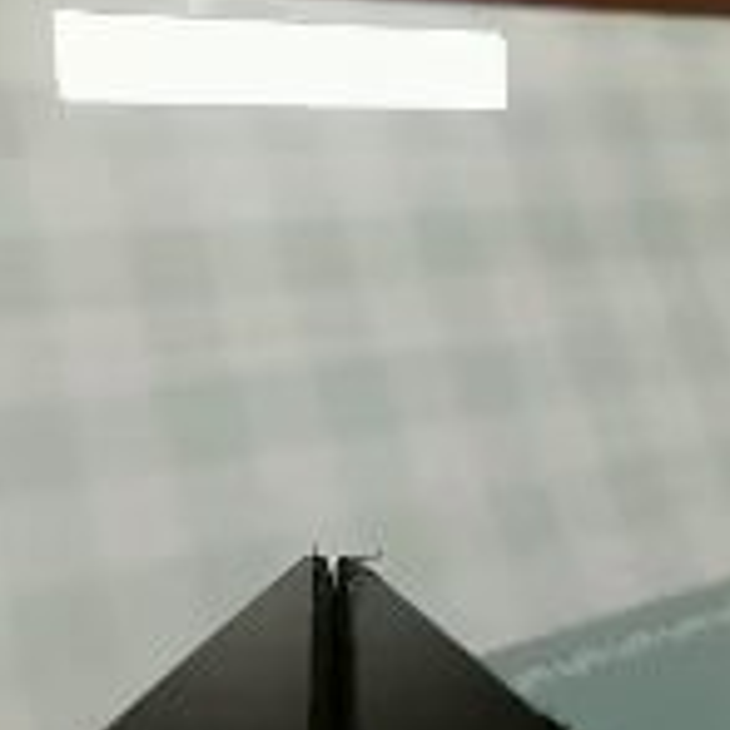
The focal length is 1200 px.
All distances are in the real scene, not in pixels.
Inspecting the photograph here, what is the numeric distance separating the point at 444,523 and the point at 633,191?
0.836 ft

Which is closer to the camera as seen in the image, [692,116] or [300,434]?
[300,434]

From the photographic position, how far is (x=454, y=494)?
1.849 ft

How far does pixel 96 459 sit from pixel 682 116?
441 millimetres

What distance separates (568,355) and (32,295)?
280 mm

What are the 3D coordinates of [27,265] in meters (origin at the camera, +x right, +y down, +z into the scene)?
(-0.143, -0.042, 0.507)

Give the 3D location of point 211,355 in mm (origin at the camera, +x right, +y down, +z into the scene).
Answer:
(-69, -4, 532)

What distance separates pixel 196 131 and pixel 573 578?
0.924 feet

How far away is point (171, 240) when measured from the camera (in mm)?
545

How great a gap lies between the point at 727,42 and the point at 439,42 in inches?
9.11

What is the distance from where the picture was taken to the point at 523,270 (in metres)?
0.637

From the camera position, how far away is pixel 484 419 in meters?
0.589

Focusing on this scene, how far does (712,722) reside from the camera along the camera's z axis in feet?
1.913

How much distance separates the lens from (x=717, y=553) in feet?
2.053

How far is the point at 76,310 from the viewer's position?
20.04 inches

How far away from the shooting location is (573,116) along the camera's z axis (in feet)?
2.290

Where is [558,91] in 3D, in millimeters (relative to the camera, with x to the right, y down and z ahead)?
(112, -158, 700)

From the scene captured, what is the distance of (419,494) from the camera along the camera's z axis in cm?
55.5

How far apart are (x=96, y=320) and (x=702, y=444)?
335mm
